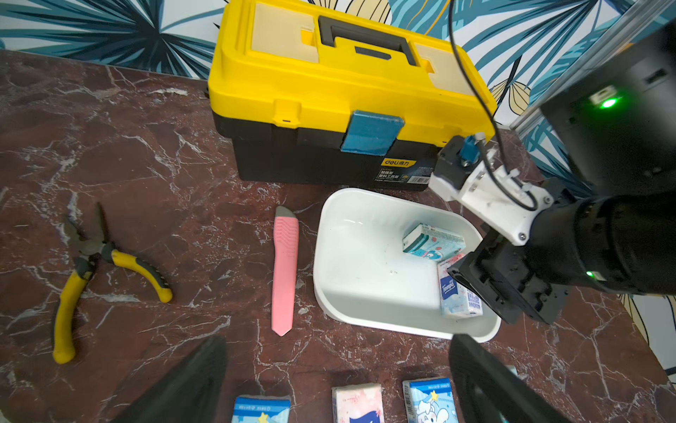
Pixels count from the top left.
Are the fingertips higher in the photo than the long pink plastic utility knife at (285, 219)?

No.

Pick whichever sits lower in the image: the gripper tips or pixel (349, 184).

The gripper tips are lower in the image.

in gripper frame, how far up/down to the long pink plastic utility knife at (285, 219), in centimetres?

The gripper should go 7.4cm down.

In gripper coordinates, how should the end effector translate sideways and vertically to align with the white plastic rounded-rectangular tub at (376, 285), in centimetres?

Shift 5.7cm right and 15.4cm down.

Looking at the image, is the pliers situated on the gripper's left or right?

Should be left.

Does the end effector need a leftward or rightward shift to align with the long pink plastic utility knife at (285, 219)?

The answer is left.

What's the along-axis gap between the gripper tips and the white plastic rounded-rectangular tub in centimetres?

19.4cm or so.

